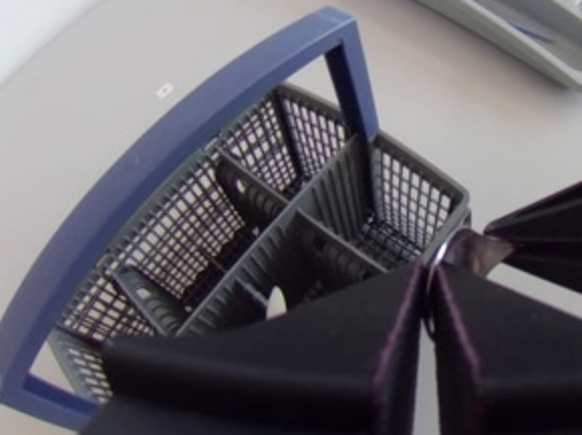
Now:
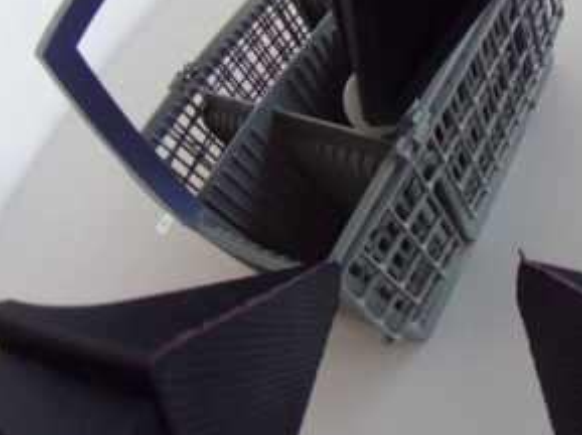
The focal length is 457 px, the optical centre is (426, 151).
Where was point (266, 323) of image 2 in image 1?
on the gripper
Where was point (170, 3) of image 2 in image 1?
[111, 5]
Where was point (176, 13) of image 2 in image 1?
[113, 24]
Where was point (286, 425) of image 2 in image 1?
on the gripper
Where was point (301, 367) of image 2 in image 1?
on the gripper
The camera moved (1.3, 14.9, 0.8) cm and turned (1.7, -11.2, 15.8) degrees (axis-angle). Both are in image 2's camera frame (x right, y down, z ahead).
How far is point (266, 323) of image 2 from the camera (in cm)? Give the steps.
Same point in image 1: it moves with the camera, so can't triangulate
Estimated depth: about 6.4 cm
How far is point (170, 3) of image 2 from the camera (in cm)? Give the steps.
Same point in image 1: (111, 5)
Lens distortion: too large to triangulate
Estimated depth: about 58.8 cm
